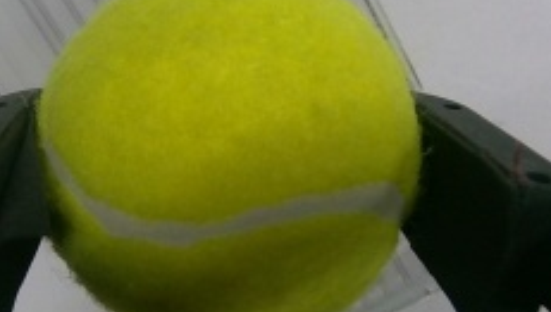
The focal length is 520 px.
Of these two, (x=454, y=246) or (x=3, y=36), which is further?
(x=3, y=36)

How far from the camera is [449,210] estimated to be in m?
0.10

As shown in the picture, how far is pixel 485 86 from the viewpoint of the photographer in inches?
8.76

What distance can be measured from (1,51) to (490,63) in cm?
19.4

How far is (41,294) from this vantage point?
21.6 centimetres

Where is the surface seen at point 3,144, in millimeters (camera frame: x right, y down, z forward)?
(-46, -2, 82)

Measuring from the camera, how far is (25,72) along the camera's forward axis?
194mm

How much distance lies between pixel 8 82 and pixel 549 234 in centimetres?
18.8

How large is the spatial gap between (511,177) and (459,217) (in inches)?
0.53

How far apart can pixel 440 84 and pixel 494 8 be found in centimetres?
3.5

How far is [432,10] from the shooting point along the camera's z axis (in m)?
0.21

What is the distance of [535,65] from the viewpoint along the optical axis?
0.22m

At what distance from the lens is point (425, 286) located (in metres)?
0.24

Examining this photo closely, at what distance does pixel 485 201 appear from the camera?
8.8cm

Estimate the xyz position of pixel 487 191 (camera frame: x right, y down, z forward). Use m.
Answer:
(0.033, 0.006, 0.088)
